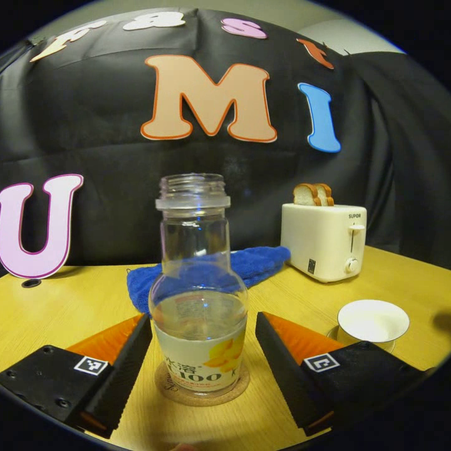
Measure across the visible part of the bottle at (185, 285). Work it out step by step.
True size ≈ 5.1 cm
Edge pixels: (152, 285), (244, 285)
Size in pixels = 244 − 152 = 92 px
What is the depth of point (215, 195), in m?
0.097
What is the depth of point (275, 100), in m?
0.460
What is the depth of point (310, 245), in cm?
36.0
